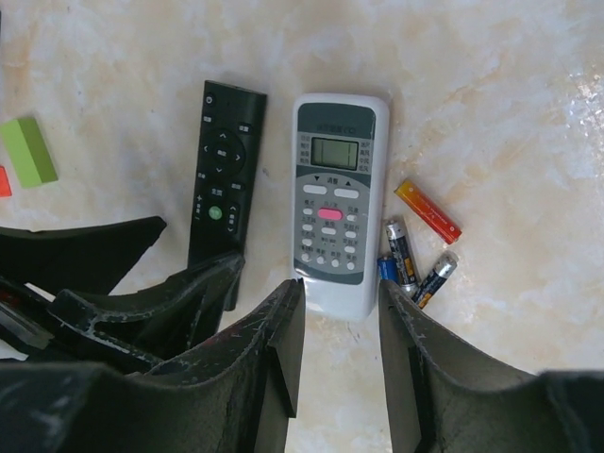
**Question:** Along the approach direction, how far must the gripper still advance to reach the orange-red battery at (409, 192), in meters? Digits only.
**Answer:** 0.081

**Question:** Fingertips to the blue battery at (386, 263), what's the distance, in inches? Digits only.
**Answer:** 3.7

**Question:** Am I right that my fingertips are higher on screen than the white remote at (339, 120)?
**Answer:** No

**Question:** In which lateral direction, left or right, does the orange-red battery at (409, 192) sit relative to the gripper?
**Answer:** right

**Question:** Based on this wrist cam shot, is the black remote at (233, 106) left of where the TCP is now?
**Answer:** Yes

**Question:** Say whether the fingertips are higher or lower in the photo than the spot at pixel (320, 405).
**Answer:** Higher

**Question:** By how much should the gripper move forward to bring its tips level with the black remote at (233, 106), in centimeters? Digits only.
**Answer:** 13.0

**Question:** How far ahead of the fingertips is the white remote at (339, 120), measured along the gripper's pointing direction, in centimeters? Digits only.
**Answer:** 10.6

